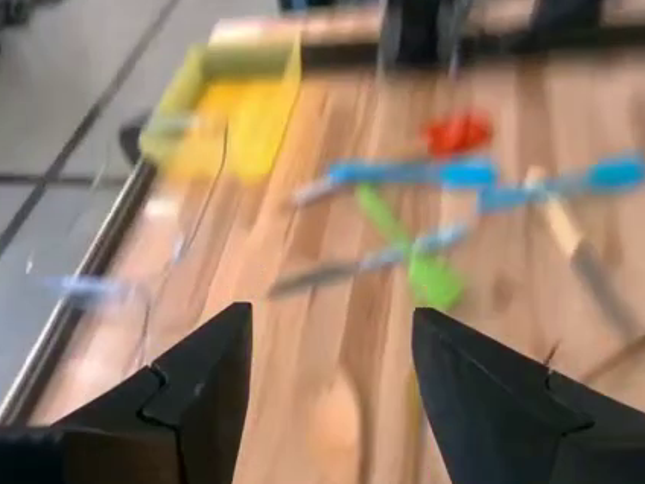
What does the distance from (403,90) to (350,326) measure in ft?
1.313

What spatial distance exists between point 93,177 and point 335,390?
6.223 feet

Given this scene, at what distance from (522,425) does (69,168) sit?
237.1cm

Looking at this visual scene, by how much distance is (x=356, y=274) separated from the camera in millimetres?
556

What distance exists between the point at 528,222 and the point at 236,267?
1.104 ft

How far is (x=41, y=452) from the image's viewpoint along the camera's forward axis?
3.3 cm

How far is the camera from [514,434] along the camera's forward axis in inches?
2.72

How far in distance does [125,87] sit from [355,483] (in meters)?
2.447

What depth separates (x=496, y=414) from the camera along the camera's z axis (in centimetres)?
7.3

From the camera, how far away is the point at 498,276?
0.527 m

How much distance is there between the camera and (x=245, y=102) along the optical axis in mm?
796

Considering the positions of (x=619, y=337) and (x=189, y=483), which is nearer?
(x=189, y=483)

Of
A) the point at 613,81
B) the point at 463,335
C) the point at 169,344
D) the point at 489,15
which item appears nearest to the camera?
the point at 463,335

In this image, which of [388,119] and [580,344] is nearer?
[580,344]

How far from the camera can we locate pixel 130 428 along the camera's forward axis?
0.185 ft

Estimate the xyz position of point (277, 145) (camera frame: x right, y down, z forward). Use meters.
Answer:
(-0.066, -0.139, 0.712)

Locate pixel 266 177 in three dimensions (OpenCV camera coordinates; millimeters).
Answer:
(-78, -89, 680)

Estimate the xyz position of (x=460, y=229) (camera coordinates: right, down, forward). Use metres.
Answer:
(0.155, -0.015, 0.573)

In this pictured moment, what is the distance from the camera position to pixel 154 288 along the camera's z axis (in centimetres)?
58.8

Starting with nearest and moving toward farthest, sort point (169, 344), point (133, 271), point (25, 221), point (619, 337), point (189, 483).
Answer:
point (189, 483) < point (619, 337) < point (169, 344) < point (133, 271) < point (25, 221)

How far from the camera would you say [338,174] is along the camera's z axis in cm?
65.3

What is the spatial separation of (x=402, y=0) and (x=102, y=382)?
0.644 meters
